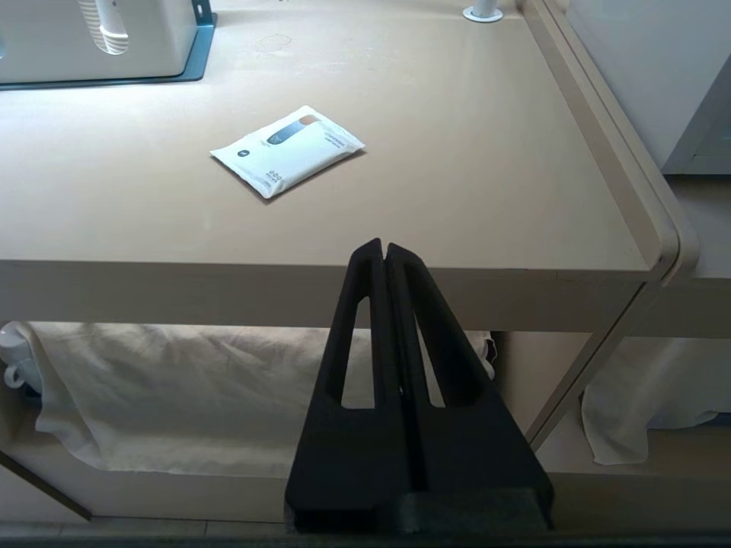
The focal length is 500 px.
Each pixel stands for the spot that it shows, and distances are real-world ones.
Q1. Please give distance of the spot at pixel (276, 199) from the spot at pixel (10, 481). No need to be exact.
A1. 32 in

Q2. How far is it from the spot at pixel (146, 227) over to the spot at pixel (40, 63)? No need to be exact.
A2. 12 in

Q3. delta depth the spot at pixel (324, 102) vs the spot at pixel (146, 227)? No need to be exact.
A3. 6 in

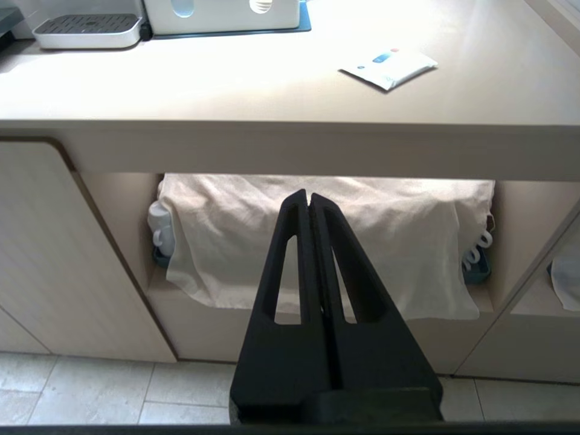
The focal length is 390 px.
Q4. Please give distance of the spot at pixel (56, 42) from the spot at pixel (452, 48). No need to be exact.
A4. 28 in

Q5. How far is it from the spot at pixel (567, 74) over to the spot at pixel (160, 205)? No need to be exact.
A5. 31 in

Q6. delta depth the spot at pixel (177, 263) vs the spot at pixel (567, 74)? No need to be exact.
A6. 12 in

